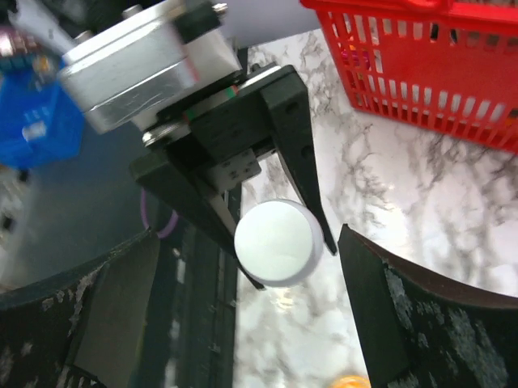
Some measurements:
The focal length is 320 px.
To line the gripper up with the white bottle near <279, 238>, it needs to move 0.6 in to the right.
